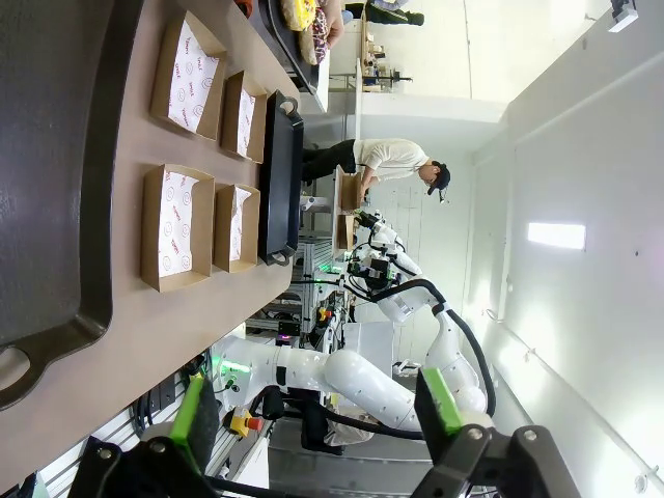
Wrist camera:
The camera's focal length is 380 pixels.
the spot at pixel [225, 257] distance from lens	0.60 meters
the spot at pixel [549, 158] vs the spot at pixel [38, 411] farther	The spot at pixel [549, 158]
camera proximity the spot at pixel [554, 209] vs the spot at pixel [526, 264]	The spot at pixel [554, 209]
